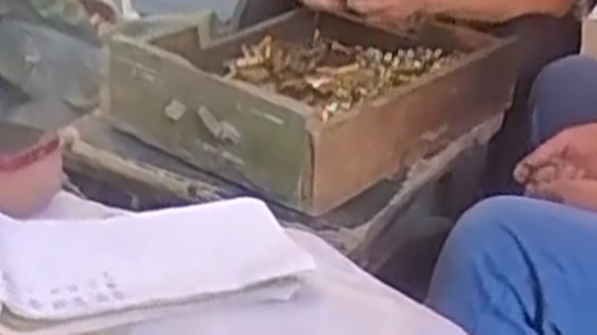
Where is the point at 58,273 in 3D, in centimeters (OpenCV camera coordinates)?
(-15.4, 6.8, 59.5)

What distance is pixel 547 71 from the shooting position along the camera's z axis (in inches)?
50.36

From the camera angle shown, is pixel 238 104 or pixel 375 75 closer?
pixel 238 104

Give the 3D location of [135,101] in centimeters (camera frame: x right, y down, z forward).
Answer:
(-19.5, -7.8, 111.8)

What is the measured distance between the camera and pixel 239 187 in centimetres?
105.1

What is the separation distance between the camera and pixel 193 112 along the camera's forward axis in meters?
1.056

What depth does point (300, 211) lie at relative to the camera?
1001 millimetres

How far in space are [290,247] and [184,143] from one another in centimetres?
48.1

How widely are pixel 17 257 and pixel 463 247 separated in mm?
429

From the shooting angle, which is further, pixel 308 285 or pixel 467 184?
pixel 467 184

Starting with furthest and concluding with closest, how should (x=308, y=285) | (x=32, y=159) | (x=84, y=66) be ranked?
(x=84, y=66)
(x=32, y=159)
(x=308, y=285)

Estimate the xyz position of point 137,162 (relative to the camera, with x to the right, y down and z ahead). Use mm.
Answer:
(-190, -5, 1100)

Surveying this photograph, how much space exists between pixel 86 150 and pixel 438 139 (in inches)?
16.88

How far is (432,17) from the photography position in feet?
4.430

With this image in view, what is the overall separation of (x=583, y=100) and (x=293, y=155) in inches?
20.25

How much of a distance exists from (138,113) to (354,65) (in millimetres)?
345

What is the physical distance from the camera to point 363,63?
1336mm

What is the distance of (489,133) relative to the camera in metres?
1.276

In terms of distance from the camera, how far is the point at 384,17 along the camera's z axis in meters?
1.325

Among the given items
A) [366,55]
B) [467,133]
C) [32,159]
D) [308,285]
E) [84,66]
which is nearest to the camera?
[308,285]

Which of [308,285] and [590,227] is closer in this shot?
[308,285]

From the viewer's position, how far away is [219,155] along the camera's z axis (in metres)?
1.059

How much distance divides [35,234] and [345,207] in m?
0.434
